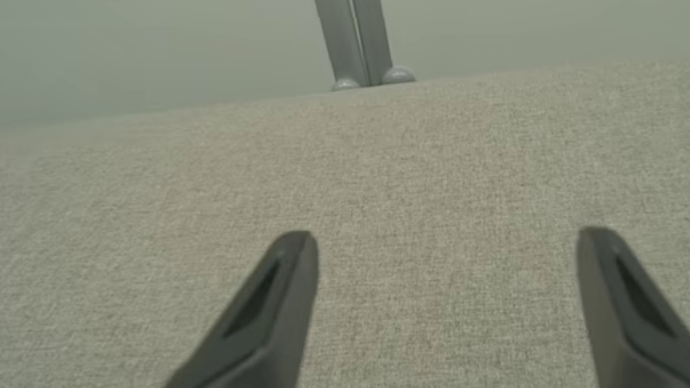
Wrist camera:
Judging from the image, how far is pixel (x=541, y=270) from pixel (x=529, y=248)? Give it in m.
Roughly 0.014 meters in a straight line.
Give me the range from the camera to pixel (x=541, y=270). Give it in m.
The depth is 0.256 meters.
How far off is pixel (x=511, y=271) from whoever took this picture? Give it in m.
Depth: 0.259 meters.
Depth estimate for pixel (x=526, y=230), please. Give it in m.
About 0.278 meters.
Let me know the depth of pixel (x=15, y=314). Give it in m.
Roughly 0.297 meters from the viewpoint.
